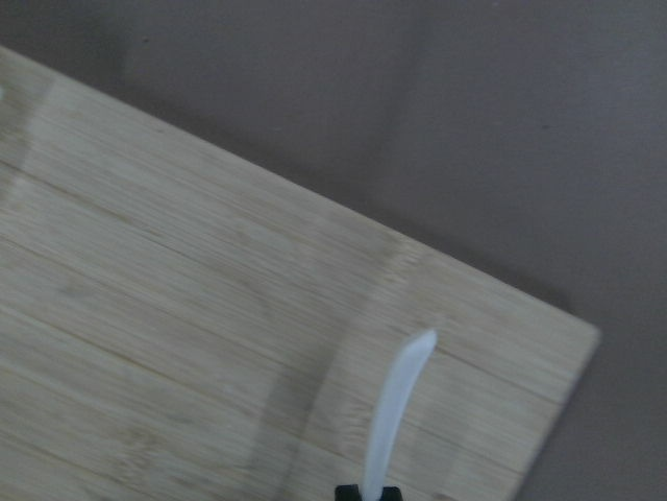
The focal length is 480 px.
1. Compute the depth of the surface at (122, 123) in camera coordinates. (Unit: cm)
The camera is 18.2 cm from the surface at (122, 123).
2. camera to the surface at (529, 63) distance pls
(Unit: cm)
Its depth is about 19.9 cm.
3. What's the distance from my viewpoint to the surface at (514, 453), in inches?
About 7.7 in from the camera.
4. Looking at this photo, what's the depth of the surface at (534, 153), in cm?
I'd say 20.1 cm.
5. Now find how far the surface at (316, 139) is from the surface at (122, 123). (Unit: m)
It's about 0.074 m.
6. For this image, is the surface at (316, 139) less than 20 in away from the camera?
yes
